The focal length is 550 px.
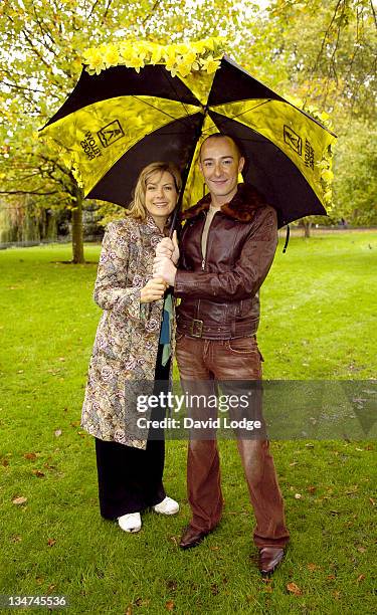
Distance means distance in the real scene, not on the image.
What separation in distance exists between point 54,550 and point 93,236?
111 feet

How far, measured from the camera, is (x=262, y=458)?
3436mm

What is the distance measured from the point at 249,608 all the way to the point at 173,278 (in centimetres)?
200

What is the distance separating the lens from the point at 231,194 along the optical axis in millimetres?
3434

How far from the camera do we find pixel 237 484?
4770 mm

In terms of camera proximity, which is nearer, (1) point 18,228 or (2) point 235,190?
(2) point 235,190

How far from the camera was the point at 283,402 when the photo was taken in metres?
6.88

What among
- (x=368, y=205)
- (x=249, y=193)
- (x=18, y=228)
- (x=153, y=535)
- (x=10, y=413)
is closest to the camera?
(x=249, y=193)

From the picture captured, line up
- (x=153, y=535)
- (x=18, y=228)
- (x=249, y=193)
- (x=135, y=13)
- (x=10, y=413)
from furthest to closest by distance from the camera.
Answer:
(x=18, y=228) → (x=135, y=13) → (x=10, y=413) → (x=153, y=535) → (x=249, y=193)

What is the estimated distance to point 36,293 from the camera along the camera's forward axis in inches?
559

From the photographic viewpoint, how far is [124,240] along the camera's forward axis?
3496 millimetres

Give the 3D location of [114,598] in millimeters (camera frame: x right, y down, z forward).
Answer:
(-457, 1788, 3393)

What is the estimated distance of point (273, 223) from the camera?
10.9 ft

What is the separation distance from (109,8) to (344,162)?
12442 millimetres

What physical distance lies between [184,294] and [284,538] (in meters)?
1.78

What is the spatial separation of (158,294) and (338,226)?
46.1m

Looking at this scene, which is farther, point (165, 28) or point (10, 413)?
point (165, 28)

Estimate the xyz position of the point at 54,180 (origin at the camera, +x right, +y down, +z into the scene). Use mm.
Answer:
(-4240, -4033, 17516)

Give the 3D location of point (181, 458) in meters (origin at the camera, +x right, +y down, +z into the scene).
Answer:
(-0.07, 1.46, 5.34)

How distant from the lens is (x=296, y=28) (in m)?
26.3

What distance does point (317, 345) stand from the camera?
968cm

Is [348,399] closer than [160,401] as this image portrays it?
No

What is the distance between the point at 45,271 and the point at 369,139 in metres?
14.1
